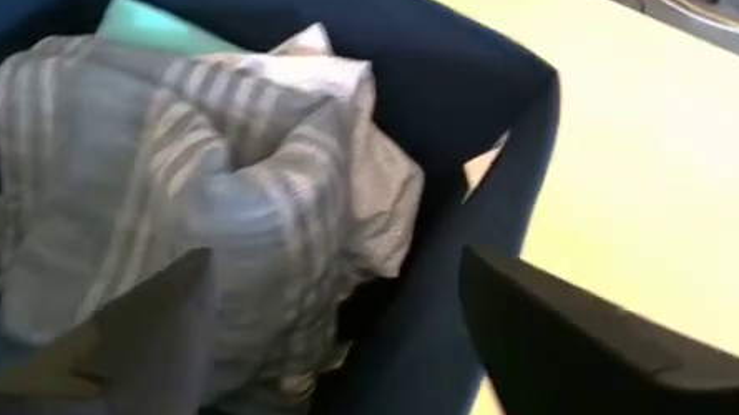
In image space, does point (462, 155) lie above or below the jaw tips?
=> In the frame, point (462, 155) is above the jaw tips.
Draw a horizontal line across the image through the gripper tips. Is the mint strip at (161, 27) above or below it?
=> The mint strip at (161, 27) appears above the gripper tips in the image.
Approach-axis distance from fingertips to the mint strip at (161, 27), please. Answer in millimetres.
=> Estimated 303 mm.
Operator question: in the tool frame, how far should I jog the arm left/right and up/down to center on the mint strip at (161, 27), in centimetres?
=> It's 10.6 cm to the left and 2.7 cm up.
